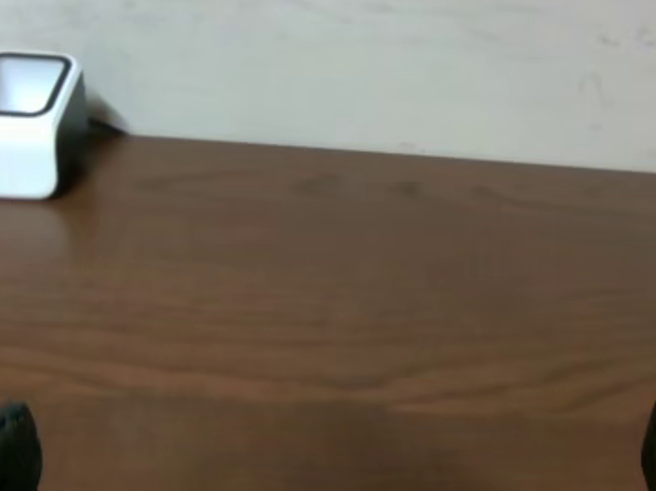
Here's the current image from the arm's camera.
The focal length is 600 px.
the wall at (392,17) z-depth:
0.555 meters.
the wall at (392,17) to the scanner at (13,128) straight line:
0.340 meters.
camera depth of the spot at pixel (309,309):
0.393 meters.
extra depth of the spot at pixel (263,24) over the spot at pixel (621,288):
0.117 meters.
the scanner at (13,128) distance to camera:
0.458 meters.
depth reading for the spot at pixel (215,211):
0.494 meters.
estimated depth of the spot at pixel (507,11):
0.553 meters.
